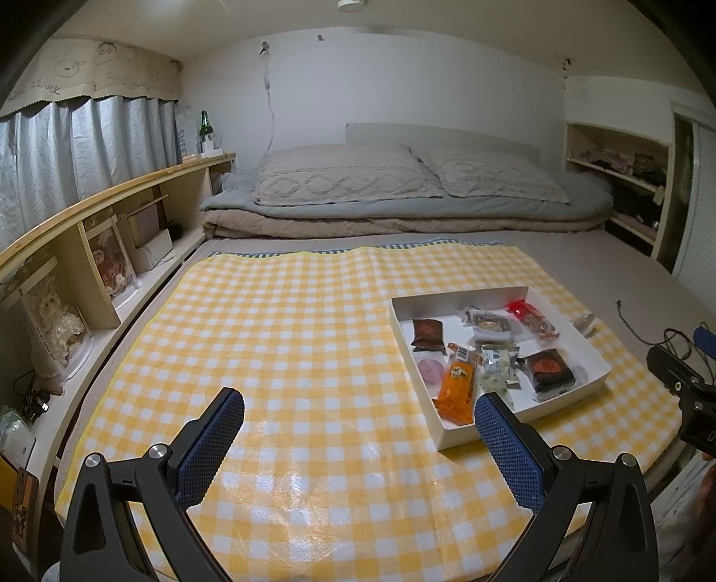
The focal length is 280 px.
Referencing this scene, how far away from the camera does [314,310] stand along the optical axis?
572 millimetres

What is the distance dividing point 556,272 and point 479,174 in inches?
23.33

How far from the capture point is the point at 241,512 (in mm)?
246

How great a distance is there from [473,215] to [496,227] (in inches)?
4.81

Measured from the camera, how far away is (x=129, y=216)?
60.7 centimetres

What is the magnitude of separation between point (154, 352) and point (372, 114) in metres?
1.378

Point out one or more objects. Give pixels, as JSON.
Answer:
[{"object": "wooden shelf", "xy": [90, 251]}]

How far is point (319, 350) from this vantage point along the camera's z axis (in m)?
0.476

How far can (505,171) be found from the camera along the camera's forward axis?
107.8 centimetres

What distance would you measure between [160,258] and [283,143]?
0.851 meters

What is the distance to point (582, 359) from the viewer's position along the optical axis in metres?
0.402

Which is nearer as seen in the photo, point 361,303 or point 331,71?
point 361,303

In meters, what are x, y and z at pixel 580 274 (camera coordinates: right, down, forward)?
(0.729, -0.124, 0.715)

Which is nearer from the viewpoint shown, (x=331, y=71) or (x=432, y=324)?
(x=432, y=324)

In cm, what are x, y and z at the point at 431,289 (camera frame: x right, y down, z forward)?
(16.8, -5.0, 63.0)

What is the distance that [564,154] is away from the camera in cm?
125.1

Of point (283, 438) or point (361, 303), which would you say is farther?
point (361, 303)

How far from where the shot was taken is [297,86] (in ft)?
3.449
